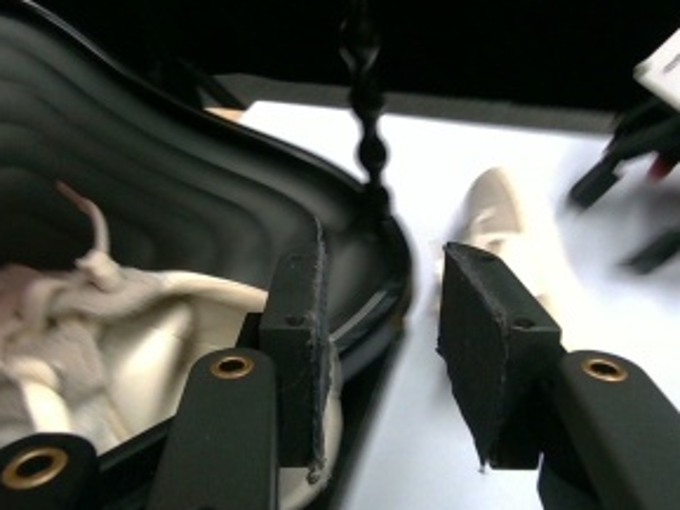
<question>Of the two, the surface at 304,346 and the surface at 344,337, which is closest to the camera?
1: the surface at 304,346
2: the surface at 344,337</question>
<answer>1</answer>
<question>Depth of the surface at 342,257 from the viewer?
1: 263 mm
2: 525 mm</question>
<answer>1</answer>
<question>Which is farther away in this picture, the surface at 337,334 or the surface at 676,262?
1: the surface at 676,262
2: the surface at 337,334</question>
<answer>1</answer>
